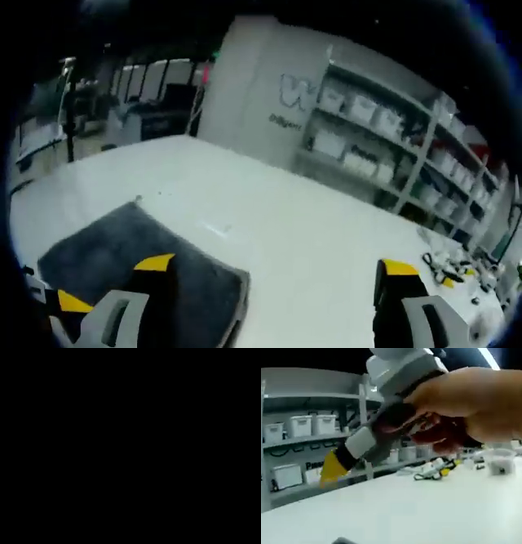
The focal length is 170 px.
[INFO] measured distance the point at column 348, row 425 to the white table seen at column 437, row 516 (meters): 2.87
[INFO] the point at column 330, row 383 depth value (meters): 2.90
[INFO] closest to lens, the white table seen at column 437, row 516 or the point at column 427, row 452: white table seen at column 437, row 516
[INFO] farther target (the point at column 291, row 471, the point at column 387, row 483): point at column 291, row 471
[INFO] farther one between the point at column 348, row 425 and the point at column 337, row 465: point at column 348, row 425
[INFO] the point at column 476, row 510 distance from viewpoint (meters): 0.40
